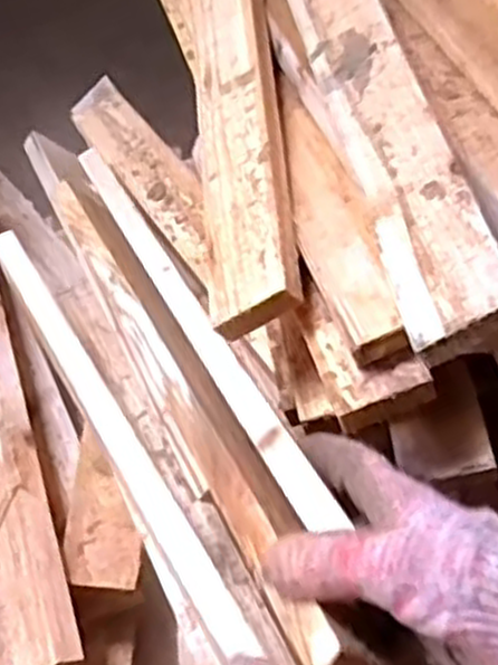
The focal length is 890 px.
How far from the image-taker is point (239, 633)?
1.539 ft

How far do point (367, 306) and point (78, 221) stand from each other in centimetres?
30.3

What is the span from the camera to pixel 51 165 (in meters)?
0.853

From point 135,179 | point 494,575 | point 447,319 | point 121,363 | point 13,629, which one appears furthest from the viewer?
point 135,179

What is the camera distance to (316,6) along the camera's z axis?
57.9 cm

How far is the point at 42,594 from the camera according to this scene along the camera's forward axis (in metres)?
0.546

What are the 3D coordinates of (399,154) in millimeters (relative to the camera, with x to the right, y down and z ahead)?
(78, -93, 469)

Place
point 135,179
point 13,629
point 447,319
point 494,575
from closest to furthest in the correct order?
point 494,575, point 447,319, point 13,629, point 135,179

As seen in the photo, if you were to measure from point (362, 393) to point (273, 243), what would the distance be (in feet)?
0.333

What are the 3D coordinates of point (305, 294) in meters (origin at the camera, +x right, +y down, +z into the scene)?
(0.032, -0.021, 0.504)

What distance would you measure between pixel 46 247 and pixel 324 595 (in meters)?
0.547

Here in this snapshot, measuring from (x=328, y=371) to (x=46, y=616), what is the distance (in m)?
0.237

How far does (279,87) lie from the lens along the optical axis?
1.991ft

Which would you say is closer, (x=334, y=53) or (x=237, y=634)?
(x=237, y=634)

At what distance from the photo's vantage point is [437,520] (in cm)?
37.8

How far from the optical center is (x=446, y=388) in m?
0.508

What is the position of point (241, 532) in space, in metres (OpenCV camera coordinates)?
(-0.004, 0.097, 0.427)

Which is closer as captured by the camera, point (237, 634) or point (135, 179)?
point (237, 634)

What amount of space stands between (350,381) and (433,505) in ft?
0.319

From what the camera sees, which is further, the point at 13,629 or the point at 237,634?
the point at 13,629

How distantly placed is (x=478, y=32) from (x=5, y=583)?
45.7cm

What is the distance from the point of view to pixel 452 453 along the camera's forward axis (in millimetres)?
492

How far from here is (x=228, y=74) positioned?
0.599 m
